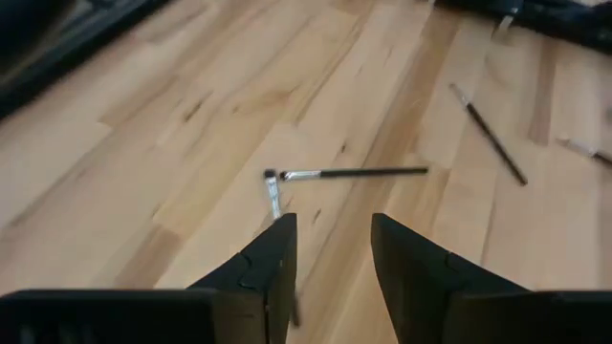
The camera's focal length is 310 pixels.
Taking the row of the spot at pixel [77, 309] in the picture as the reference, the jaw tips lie above it.
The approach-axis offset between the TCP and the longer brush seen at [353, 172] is 17.7 cm.
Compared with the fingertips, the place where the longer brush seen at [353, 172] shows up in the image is higher.
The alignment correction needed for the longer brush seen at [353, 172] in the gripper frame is 3.1 cm to the right and 4.2 cm down.
